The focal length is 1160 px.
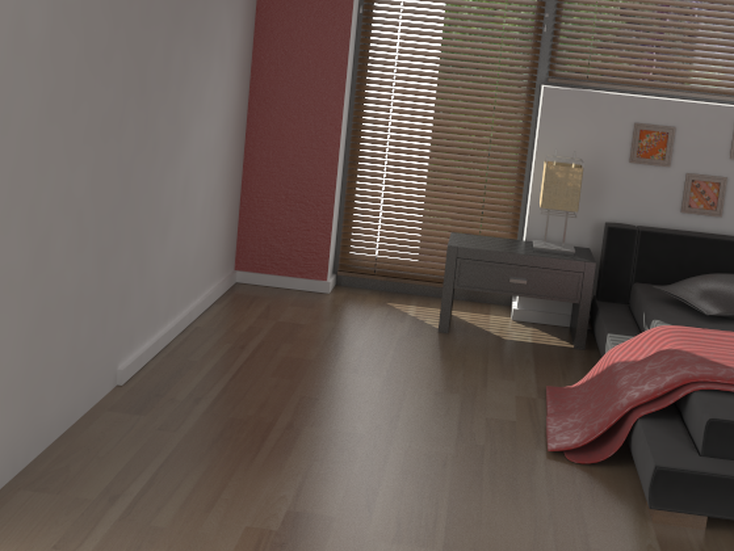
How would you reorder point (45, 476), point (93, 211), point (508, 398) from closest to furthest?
point (45, 476)
point (93, 211)
point (508, 398)

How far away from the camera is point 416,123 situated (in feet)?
20.1

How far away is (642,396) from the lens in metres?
4.01

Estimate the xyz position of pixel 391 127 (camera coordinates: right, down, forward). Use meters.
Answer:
(0.13, -0.79, 6.15)

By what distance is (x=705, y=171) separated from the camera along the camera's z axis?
5724 millimetres

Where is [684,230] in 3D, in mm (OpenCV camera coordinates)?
(1591, -227, 5793)

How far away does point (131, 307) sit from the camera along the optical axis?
174 inches

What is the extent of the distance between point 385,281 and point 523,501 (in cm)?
279

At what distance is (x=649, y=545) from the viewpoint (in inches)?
135

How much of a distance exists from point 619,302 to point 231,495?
281 centimetres

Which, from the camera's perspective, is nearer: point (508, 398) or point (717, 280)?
point (508, 398)

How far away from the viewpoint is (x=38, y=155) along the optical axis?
3.32 metres

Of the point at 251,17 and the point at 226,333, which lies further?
the point at 251,17

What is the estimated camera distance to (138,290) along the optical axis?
4489 millimetres

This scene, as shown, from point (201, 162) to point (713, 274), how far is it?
2.36 metres

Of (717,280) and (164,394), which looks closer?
(164,394)

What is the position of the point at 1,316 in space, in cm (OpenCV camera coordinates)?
(-100, 11, 322)

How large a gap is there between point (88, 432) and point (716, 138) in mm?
3412

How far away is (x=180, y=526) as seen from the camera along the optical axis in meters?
3.25

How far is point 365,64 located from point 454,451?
8.98 feet

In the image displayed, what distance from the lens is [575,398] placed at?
15.2ft

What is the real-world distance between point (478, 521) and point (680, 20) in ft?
11.1

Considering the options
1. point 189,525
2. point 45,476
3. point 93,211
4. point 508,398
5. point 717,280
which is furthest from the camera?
point 717,280
